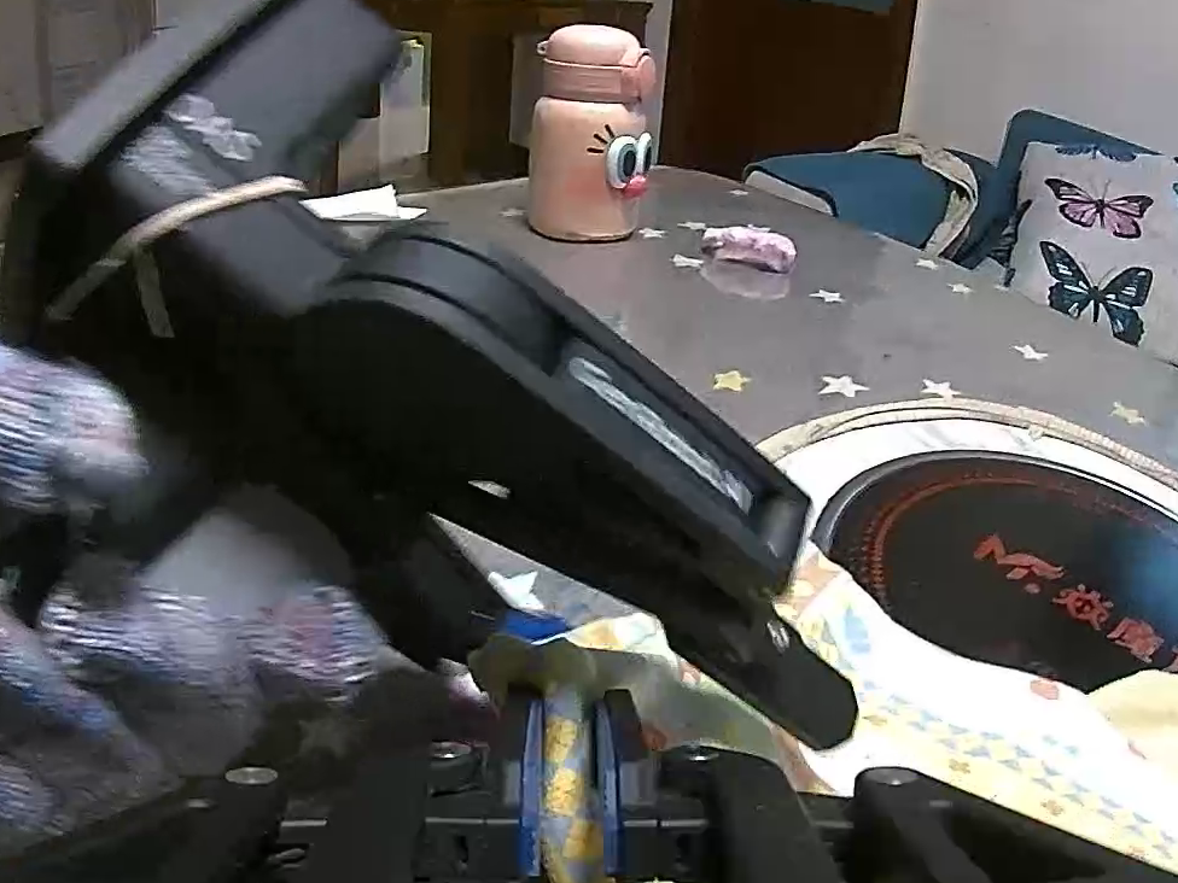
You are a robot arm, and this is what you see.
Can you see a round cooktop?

yes

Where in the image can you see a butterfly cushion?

x=1158, y=251

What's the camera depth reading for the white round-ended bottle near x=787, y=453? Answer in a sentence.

I can't see the white round-ended bottle here.

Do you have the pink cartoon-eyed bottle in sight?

yes

